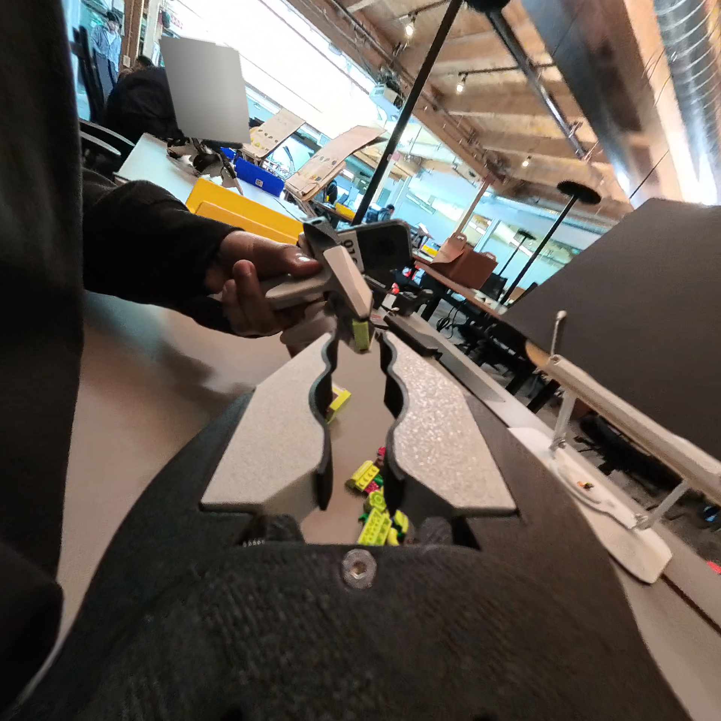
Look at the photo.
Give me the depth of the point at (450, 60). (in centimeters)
436.6
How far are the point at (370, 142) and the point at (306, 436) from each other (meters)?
1.485
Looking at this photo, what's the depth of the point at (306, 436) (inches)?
3.1
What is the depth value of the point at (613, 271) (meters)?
0.442
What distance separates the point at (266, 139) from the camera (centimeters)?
214.7
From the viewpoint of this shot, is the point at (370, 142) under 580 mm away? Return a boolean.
False
